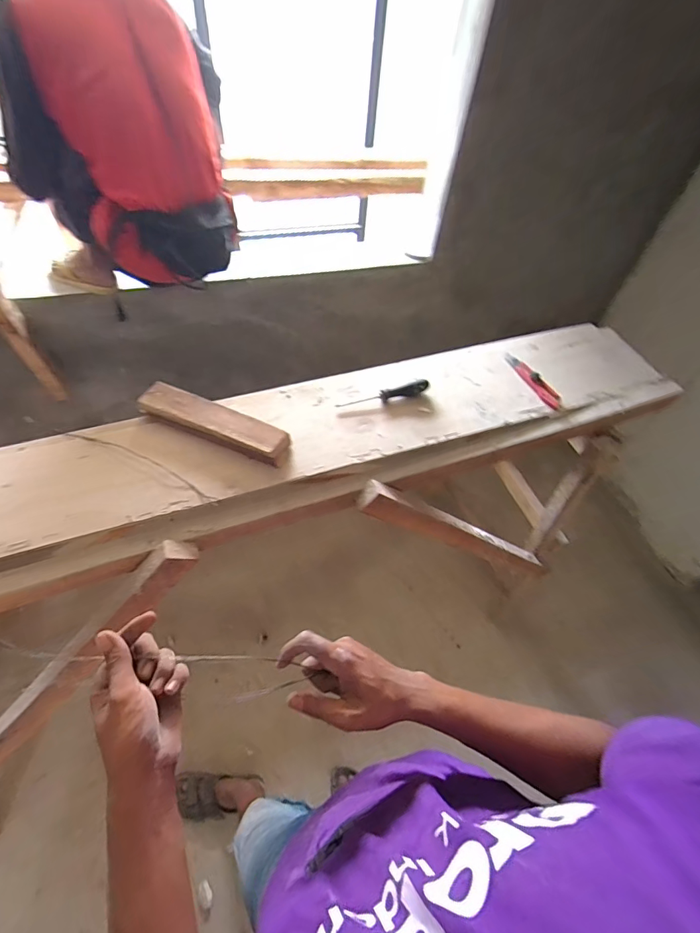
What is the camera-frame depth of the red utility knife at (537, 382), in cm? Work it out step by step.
Opposite edges: (507, 353), (559, 409)
True size across the view ≈ 16.5 cm
Apparent size = sqrt((559 - 507)^2 + (409 - 353)^2) = 76 px
Focal length ≈ 420 px
Depth = focal length * true size / apparent size = 420 * 16.5 / 76 = 91.2 cm
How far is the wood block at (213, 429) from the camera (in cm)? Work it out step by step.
Opposite edges: (143, 393), (287, 453)
True size across the view ≈ 27.7 cm
Apparent size = sqrt((287 - 143)^2 + (453 - 393)^2) = 156 px
Depth = focal length * true size / apparent size = 420 * 27.7 / 156 = 74.6 cm
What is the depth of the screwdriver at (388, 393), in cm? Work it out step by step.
Opposite edges: (337, 407), (428, 381)
True size across the view ≈ 18.8 cm
Apparent size = sqrt((428 - 337)^2 + (407 - 381)^2) = 95 px
Depth = focal length * true size / apparent size = 420 * 18.8 / 95 = 83.1 cm
